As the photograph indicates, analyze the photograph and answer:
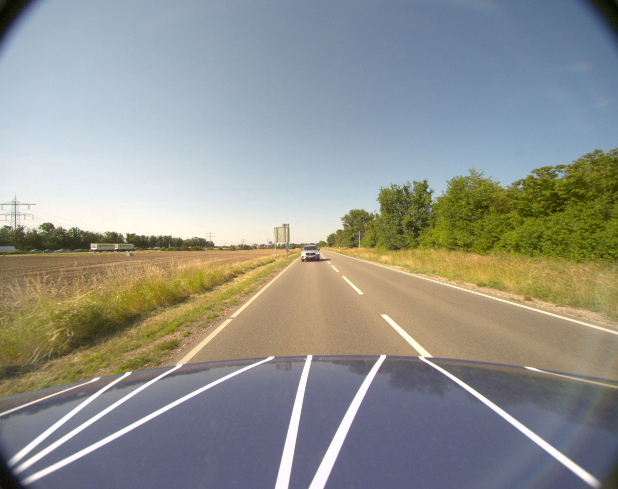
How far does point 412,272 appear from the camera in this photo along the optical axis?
12.4 metres

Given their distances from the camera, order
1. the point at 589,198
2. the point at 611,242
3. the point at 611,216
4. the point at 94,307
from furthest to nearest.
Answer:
the point at 589,198, the point at 611,216, the point at 611,242, the point at 94,307

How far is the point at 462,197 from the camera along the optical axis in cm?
1410

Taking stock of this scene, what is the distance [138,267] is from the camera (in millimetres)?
22485

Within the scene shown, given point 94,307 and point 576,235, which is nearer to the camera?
point 94,307

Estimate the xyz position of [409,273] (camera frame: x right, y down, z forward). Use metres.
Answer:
(5.57, 1.48, 12.19)

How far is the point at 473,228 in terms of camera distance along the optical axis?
12684 mm

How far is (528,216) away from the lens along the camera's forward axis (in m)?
10.2

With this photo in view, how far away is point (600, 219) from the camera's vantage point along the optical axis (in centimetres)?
759

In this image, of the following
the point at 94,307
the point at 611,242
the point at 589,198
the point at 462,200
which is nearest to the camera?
the point at 94,307

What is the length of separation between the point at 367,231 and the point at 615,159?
32340 millimetres

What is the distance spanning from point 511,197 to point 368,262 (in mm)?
10767

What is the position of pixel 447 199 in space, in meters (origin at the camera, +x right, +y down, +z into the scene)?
(8.88, -3.06, 14.05)

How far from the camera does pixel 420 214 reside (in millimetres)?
21084

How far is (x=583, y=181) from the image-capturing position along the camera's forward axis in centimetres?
873

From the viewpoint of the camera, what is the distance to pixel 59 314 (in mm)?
4027

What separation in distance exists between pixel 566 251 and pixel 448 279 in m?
3.99

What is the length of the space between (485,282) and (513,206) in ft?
15.7

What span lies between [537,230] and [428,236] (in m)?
9.56

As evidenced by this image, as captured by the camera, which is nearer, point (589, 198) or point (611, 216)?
point (611, 216)

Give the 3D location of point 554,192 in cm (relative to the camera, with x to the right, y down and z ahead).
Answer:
(992, -221, 882)

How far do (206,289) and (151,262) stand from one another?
22926 millimetres
